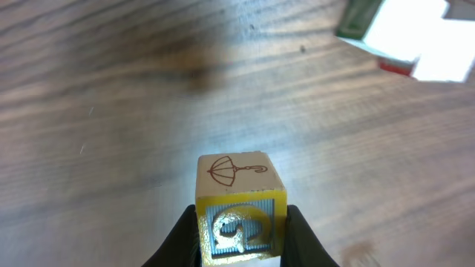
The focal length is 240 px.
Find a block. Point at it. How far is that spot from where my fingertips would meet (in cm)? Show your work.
Where the fingertips would meet: pixel (235, 219), depth ≈ 9.5 cm
Block: pixel (241, 193), depth ≈ 7.6 cm
Forward = object depth − fingertip depth = 7.6 − 9.5 = -1.9 cm
Right of the fingertips ≈ 0.2 cm
Down from the fingertips ≈ -1.5 cm
Distance = √(forward² + right² + down²) = √((-1.9)² + 0.2² + (-1.5)²) = 2.4 cm
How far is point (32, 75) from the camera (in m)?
0.13
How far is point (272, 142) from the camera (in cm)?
16.6
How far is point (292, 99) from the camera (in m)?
0.15
